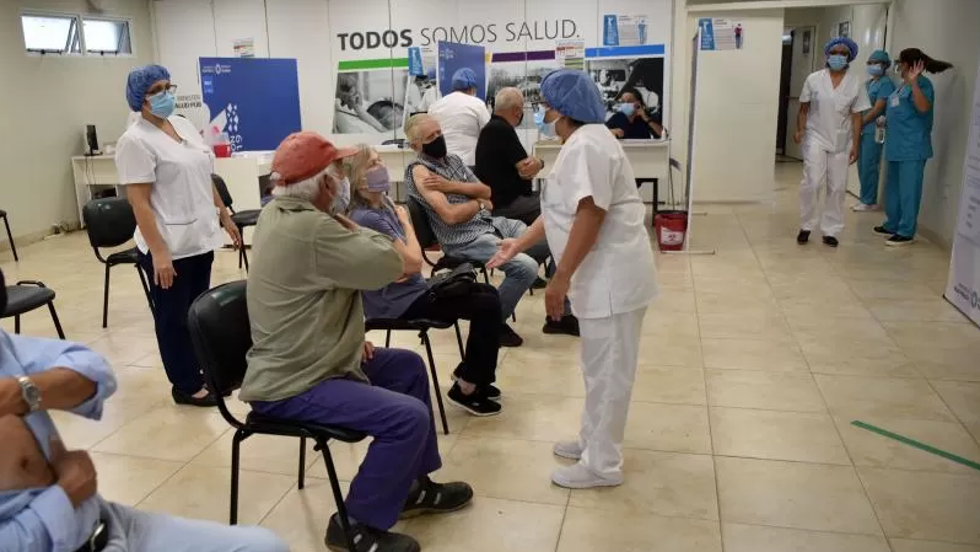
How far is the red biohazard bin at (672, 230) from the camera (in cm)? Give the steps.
Edge pixels: (670, 210), (670, 251)
Real span ≈ 32.7 cm
Span in pixels = 251 - 210 = 41 px
Focal length ≈ 820 px
Depth = focal length * real span / span in pixels = 820 * 32.7 / 41 = 654.0 cm
